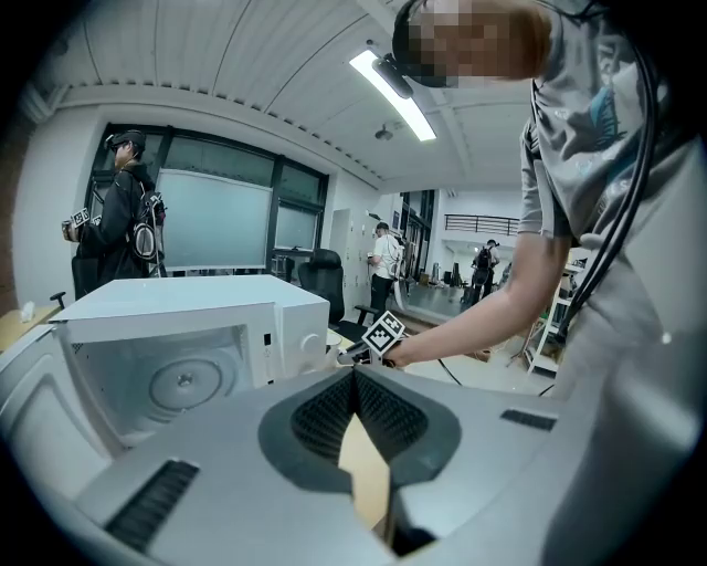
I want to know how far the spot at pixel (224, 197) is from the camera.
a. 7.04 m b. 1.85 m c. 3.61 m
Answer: b.
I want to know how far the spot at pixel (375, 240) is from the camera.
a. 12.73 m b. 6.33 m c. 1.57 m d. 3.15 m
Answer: d.
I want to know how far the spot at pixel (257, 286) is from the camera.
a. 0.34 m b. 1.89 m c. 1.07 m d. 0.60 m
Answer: a.
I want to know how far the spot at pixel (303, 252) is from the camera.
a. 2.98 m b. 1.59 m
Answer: a.
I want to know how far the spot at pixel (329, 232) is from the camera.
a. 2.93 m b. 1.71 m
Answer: a.
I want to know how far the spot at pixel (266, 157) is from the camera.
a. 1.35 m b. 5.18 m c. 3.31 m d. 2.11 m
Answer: d.
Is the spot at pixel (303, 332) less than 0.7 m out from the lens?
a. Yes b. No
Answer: a.
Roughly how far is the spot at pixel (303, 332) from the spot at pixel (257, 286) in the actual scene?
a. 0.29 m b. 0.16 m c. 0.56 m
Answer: b.
